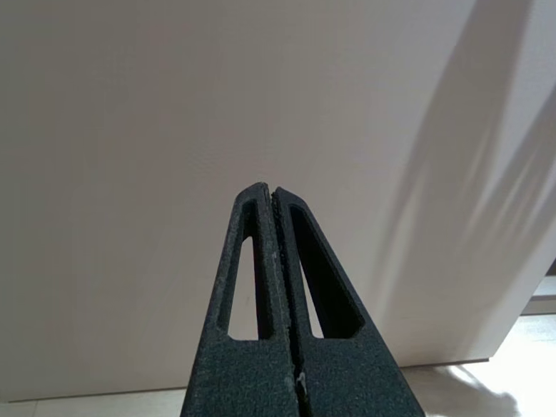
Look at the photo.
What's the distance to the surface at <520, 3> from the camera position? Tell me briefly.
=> 499 mm.
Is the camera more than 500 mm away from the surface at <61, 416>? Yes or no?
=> Yes
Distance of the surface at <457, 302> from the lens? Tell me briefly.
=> 814 mm, roughly.
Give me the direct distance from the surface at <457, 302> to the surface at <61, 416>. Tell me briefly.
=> Estimated: 727 mm.
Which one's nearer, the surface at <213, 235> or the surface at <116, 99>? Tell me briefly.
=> The surface at <116, 99>.
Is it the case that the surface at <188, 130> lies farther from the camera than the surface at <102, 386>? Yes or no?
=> No
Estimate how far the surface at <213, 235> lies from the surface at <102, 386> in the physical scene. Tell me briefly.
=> It's about 415 mm.
